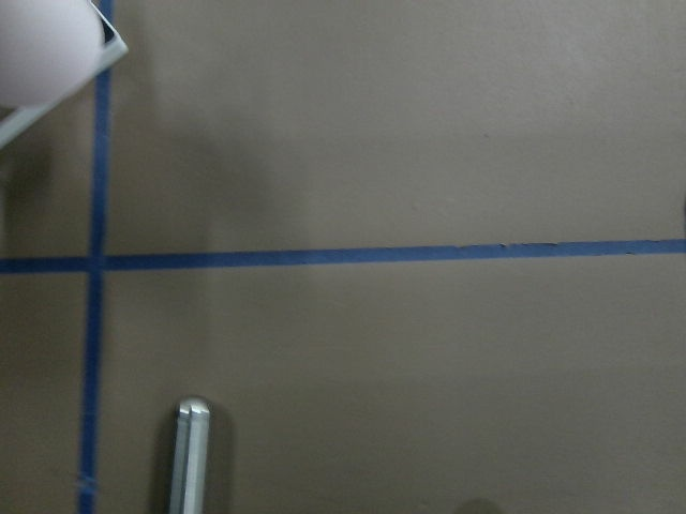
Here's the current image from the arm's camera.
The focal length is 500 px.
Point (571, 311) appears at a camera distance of 13 inches.
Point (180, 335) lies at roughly 12 inches from the camera.
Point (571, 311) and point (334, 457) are 7 inches apart.
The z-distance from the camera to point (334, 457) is 12 inches.
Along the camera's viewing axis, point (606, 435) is 13 inches out.
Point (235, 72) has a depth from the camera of 13 inches.
